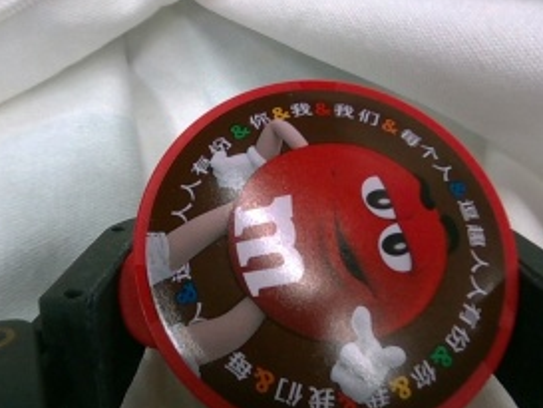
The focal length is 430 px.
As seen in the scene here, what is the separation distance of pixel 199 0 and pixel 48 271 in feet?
0.33

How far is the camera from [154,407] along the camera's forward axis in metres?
0.10

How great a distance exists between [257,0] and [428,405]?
124 millimetres

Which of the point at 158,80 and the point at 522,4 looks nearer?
the point at 522,4

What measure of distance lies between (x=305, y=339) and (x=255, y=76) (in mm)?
121

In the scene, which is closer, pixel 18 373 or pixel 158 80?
pixel 18 373

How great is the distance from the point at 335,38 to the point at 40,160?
0.300 ft

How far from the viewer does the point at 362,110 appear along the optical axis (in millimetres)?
72

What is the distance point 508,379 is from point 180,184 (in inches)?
2.61

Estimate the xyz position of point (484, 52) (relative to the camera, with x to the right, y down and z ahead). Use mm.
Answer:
(53, -38, 109)

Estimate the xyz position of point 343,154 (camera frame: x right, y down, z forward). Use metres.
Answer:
(0.013, -0.009, 0.077)

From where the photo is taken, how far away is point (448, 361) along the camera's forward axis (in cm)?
6.6

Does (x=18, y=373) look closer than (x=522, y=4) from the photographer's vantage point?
Yes

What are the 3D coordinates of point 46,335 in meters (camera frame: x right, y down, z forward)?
(-0.034, 0.020, 0.065)

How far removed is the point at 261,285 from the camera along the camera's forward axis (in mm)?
60

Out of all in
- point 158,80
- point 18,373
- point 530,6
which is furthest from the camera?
point 158,80

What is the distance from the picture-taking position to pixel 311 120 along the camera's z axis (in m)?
0.07

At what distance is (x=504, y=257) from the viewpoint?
65 mm

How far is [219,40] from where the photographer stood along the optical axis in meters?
0.16

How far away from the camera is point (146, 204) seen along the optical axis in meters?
0.06

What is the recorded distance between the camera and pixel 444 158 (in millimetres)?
70

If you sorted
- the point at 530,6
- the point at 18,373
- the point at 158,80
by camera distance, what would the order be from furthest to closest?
the point at 158,80 > the point at 530,6 > the point at 18,373
